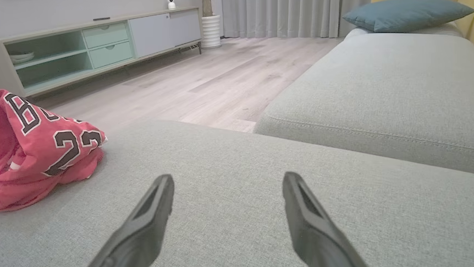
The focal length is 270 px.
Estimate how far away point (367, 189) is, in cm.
31.6
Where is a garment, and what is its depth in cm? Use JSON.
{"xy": [28, 152], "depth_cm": 32.1}
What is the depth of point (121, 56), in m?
2.32
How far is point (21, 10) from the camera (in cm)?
192.0
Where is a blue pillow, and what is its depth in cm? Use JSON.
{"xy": [408, 11], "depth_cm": 132.6}
